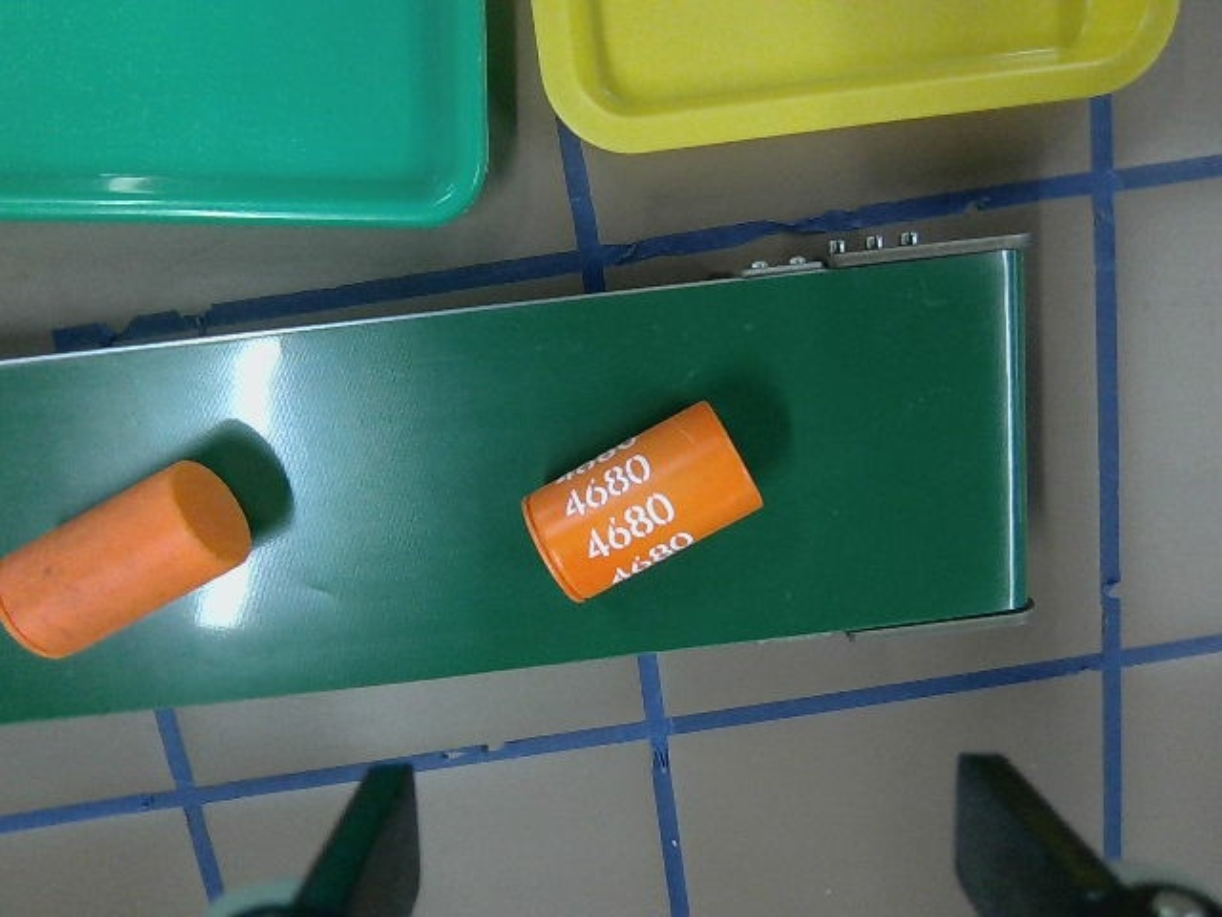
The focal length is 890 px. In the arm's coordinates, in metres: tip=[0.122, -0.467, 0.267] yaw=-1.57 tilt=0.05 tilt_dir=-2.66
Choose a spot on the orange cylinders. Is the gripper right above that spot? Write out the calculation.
Orange cylinders: at (642, 503)
Going straight down, the gripper lands at: (636, 541)
Gap right in the image ~ 0.002 m
Gap up in the image ~ 0.014 m
Image right, in the arm's axes = (cos(yaw), sin(yaw)) = (cos(-1.57), sin(-1.57)) = (0.001, -1.000)
Image up, in the arm's axes = (-sin(yaw), cos(yaw)) = (1.000, 0.001)
Move = gap right * image right + gap up * image up = 0.002 * (0.001, -1.000) + 0.014 * (1.000, 0.001) = (0.014, -0.002) m
Goal = tip + move = (0.122, -0.467) + (0.014, -0.002) = (0.136, -0.469) m
Length of the move = sqrt(0.014**2 + (-0.002)**2) = 0.014 m
Lined up (within 0.02 m)? 0.014 < 0.02, so yes
